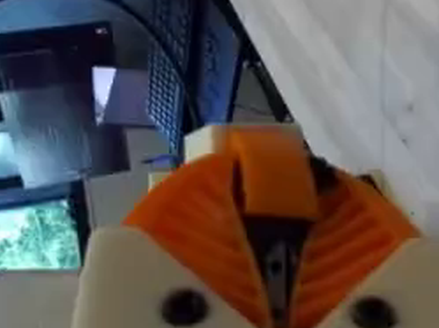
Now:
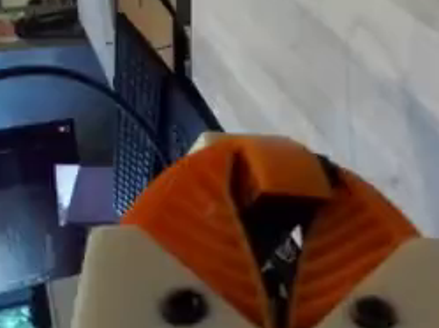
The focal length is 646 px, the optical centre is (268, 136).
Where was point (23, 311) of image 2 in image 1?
[62, 203]
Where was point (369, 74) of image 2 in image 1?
[392, 1]
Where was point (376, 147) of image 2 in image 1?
[394, 73]
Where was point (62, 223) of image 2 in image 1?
[99, 121]
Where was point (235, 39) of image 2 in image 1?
out of view
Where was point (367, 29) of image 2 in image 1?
out of view
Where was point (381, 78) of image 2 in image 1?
[404, 6]
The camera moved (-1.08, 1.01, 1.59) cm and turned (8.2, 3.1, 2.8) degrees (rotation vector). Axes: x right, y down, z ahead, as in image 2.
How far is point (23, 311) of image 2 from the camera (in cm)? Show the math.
Match in image 1: (62, 203)
Lens distortion: small
Corrected for the turn = (62, 203) rotated by (-8.2, -3.1, -2.8) degrees = (23, 312)
Disparity in y = 312 - 311 = 1 px, too small to triangulate
Depth by eye ≈ 294.1 cm
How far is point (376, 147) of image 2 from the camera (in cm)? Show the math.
Match in image 1: (394, 73)
Lens distortion: small
Corrected for the turn = (394, 73) rotated by (-8.2, -3.1, -2.8) degrees = (357, 161)
Disparity in x = 357 - 376 = -19 px
Pixels from centre = 357 - 268 = 89 px
Depth = (focal length · move right - pixels from centre · move ahead) / disparity = (646 · (-1.08) - 89 · 1.59) / (-19) = (-697.68 - 141.51) / (-19) = -839.19 / (-19) = 44.2 cm
